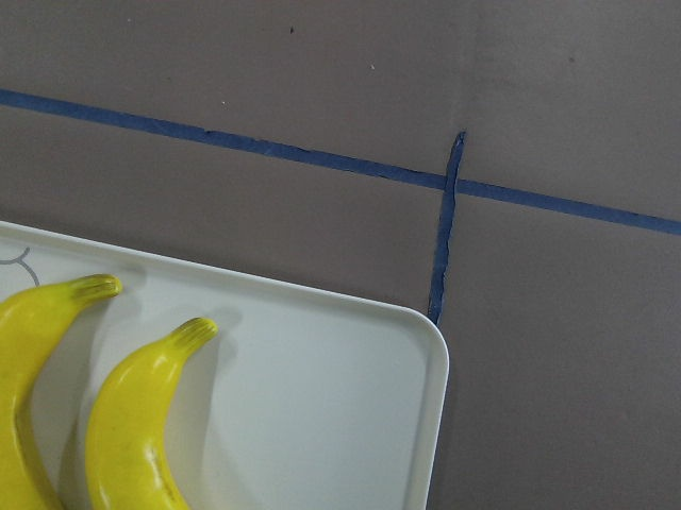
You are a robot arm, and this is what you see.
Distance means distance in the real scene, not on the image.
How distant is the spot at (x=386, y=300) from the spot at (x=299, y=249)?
0.066 m

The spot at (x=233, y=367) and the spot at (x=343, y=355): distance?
0.068 m

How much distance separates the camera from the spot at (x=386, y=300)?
0.323 m

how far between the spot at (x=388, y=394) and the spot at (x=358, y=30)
0.248 m

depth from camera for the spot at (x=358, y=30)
0.345 m

